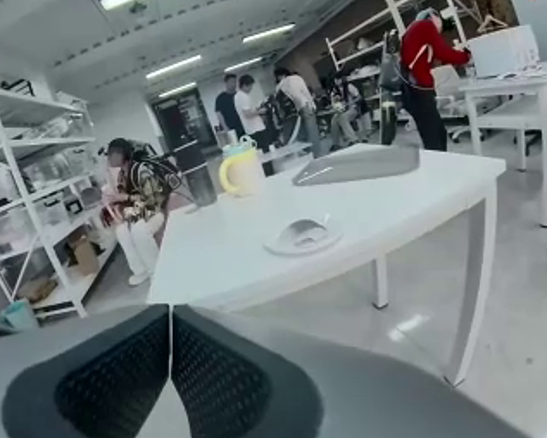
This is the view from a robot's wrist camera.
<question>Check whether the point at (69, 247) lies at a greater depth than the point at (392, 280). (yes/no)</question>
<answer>Yes</answer>
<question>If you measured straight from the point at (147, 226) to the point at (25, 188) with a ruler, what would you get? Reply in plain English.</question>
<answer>~0.99 meters</answer>
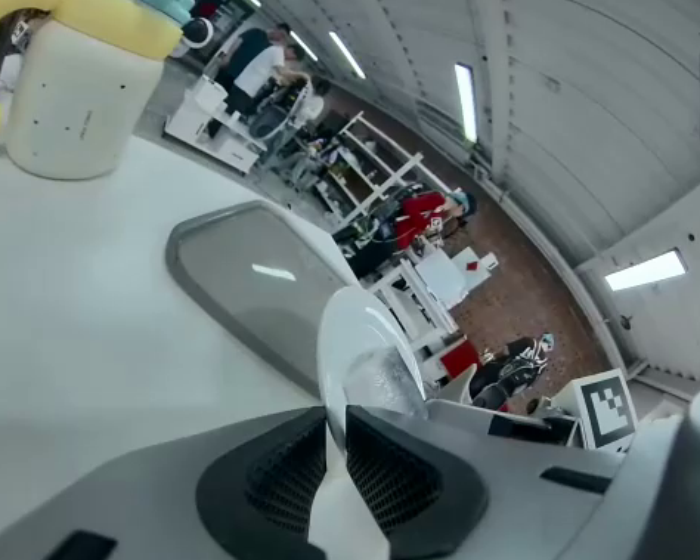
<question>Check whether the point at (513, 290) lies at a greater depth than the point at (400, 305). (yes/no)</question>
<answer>Yes</answer>
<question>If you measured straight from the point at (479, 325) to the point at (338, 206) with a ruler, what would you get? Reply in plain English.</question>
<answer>~3.33 meters</answer>
